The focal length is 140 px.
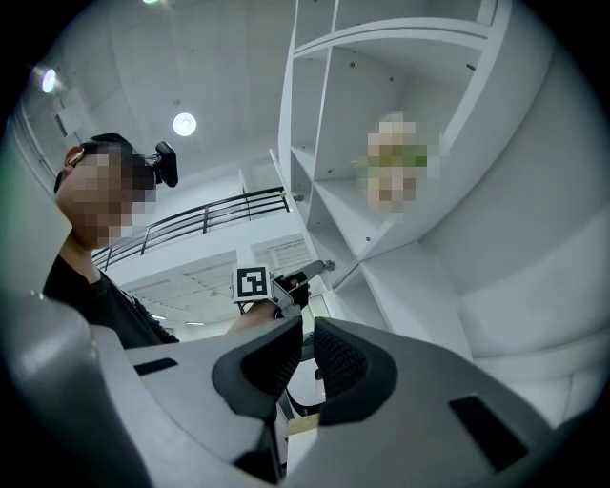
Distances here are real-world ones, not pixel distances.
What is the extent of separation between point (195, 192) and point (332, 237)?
13.541 ft

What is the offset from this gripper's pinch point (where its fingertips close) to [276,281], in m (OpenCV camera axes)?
(-0.050, 0.015, 0.159)

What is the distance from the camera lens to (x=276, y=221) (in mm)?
2247

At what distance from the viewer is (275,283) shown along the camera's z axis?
25.5 centimetres

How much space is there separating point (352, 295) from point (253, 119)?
407.2 centimetres

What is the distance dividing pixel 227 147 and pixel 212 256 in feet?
9.432

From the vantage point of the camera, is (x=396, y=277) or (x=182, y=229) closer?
(x=396, y=277)

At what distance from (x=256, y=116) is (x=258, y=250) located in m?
3.162

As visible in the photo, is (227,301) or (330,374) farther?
(227,301)

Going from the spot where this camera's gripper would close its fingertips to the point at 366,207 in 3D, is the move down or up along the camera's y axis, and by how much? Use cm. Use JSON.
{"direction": "up", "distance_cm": 17.6}

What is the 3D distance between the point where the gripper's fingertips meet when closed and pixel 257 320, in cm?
18.8

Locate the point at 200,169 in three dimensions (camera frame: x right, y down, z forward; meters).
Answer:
(-2.814, -2.035, 3.018)

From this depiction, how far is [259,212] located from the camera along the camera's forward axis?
102.11 inches

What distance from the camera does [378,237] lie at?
0.248 metres

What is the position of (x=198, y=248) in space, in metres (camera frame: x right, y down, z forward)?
(-1.707, 0.037, 1.951)

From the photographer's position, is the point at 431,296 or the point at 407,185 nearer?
the point at 407,185

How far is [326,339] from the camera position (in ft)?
0.284

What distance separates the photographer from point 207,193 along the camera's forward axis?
3.112m

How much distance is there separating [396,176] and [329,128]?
303mm

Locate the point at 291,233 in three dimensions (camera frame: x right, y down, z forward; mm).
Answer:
(-241, -196, 2168)

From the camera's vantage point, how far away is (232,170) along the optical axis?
3.438 metres

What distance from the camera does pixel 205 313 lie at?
4.218 m

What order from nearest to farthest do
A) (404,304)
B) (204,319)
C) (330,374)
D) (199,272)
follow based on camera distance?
(330,374)
(404,304)
(199,272)
(204,319)

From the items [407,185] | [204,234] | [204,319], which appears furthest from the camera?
[204,319]

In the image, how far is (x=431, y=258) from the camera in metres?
0.349

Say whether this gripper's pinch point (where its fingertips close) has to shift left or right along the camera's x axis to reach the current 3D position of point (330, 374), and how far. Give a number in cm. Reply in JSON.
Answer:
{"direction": "right", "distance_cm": 2.3}

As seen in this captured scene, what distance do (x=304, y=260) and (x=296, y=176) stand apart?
9.033 ft
